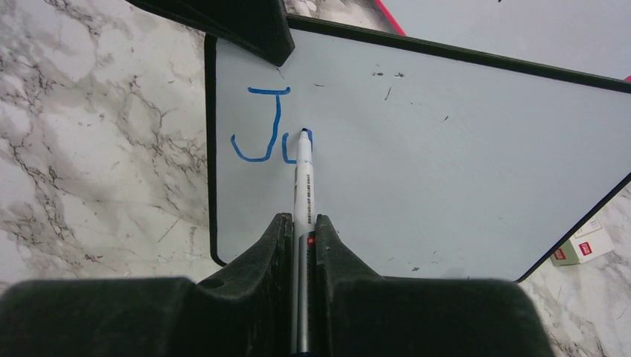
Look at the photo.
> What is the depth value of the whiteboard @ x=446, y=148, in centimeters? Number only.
20.9
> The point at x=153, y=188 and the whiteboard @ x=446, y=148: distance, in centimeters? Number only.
26.3
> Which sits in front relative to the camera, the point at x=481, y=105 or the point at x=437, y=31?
point at x=481, y=105
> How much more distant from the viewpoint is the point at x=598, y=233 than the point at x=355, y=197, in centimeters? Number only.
11.7
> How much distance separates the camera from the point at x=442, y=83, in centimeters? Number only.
18.0
